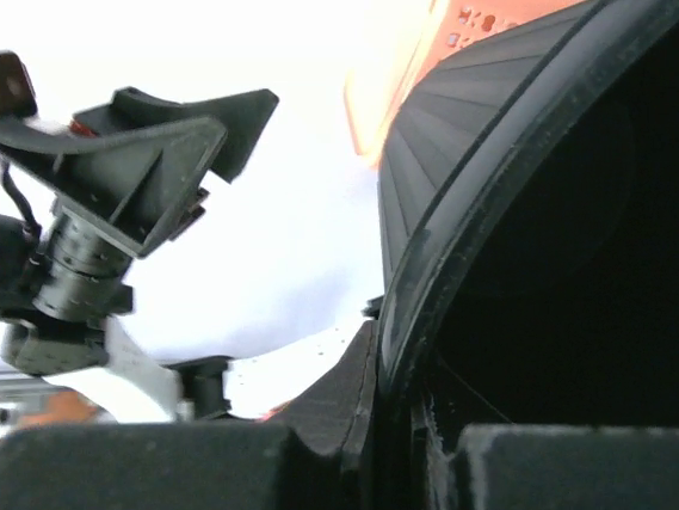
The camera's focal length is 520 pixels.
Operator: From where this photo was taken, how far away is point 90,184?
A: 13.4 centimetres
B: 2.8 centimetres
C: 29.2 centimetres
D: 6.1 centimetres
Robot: C
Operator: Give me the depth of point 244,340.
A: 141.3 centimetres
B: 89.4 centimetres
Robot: B
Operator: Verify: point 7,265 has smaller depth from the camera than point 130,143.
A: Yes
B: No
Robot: B
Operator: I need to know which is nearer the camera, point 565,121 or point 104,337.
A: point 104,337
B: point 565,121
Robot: B
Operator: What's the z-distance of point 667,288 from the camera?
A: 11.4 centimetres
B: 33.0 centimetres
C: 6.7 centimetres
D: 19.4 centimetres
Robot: D
